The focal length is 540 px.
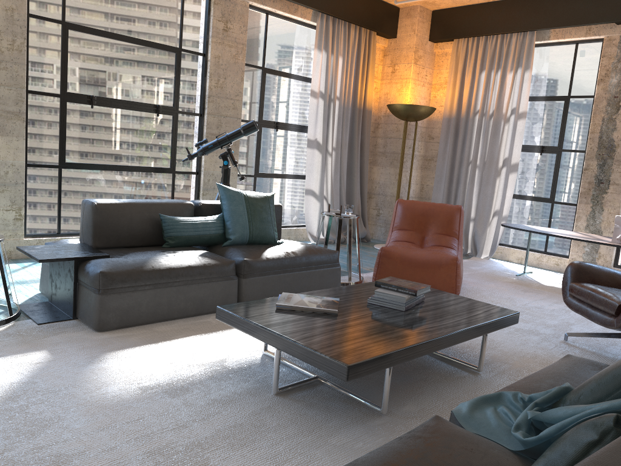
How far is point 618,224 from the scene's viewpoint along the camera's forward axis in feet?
17.1

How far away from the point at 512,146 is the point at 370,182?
2.05 meters

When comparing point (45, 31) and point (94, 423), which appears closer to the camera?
point (94, 423)

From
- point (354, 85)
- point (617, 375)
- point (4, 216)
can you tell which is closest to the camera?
point (617, 375)

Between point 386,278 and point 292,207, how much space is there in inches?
152

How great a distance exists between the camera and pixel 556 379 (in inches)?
76.7

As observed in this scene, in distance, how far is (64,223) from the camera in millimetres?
4977

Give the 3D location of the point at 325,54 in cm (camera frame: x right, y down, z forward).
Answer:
(19, -219, 663)

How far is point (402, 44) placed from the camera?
732cm

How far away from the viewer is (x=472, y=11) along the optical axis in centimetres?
690

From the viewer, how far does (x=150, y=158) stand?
5.46m

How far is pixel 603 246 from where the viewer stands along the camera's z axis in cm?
607

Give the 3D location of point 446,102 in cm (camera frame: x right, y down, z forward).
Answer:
(184, -177, 728)

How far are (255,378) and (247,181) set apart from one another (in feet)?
13.1

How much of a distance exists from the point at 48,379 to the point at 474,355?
7.57 ft

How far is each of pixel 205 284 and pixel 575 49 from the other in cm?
528

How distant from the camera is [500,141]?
21.8 feet

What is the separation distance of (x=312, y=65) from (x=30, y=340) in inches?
196

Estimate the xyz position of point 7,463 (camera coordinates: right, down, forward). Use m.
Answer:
(-1.01, 0.77, 1.79)

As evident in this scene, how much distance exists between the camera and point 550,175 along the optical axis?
6543 mm

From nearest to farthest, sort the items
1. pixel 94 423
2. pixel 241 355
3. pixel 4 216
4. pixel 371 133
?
pixel 94 423, pixel 241 355, pixel 4 216, pixel 371 133

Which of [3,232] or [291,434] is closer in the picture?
[291,434]
